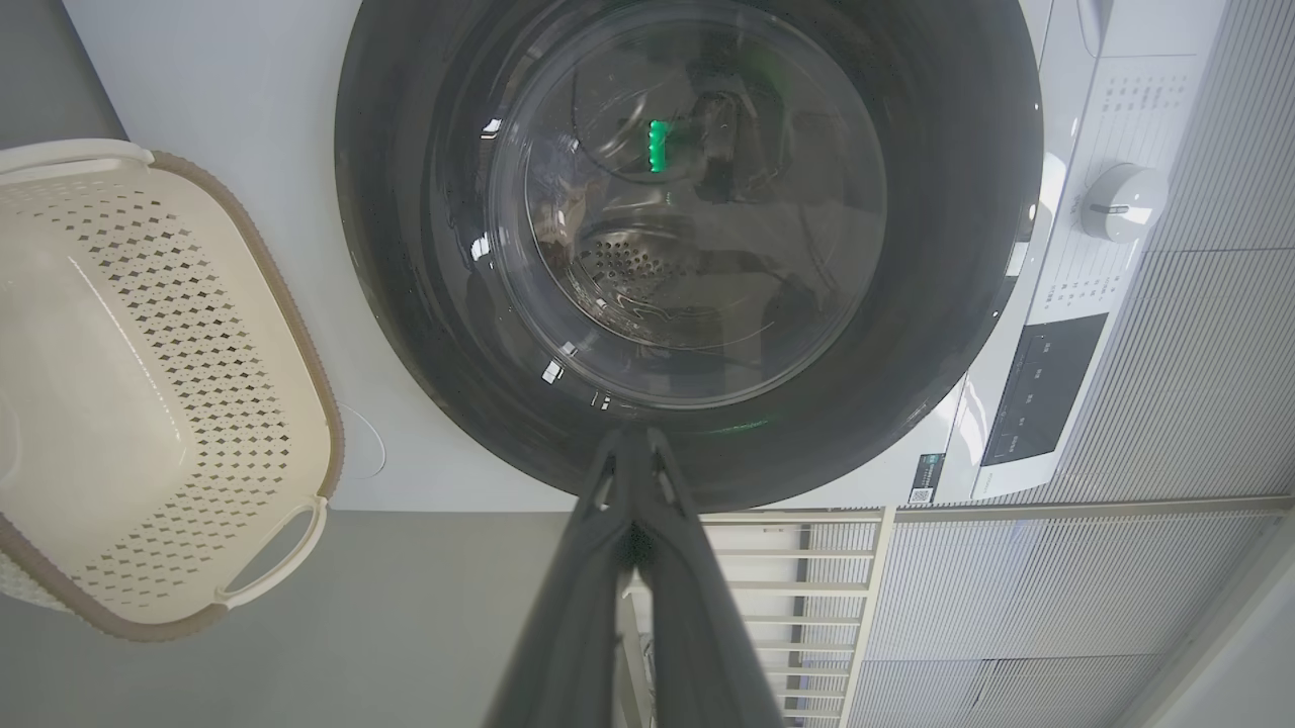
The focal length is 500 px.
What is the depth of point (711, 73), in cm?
34.6
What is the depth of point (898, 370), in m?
0.39
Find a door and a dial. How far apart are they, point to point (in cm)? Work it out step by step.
Door: pixel (687, 445), depth ≈ 43.8 cm
Dial: pixel (1118, 202), depth ≈ 34.9 cm
Difference in the image plane ≈ 36.4 cm
Depth difference = 43.8 - 34.9 = 8.9 cm
Distance = √(difference in the image plane² + depth difference²) = √(36.4² + 8.9²) = 37.5 cm
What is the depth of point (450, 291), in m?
0.38
